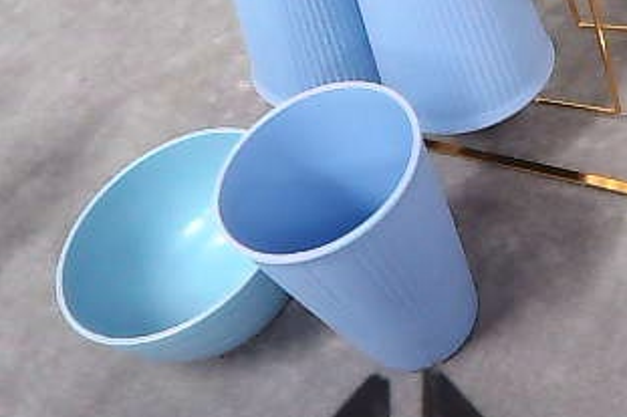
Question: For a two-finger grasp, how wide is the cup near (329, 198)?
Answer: I'd put it at 7.1 cm.

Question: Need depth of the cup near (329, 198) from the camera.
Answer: Roughly 37.8 cm.

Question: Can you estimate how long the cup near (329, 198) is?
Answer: close to 11.8 cm

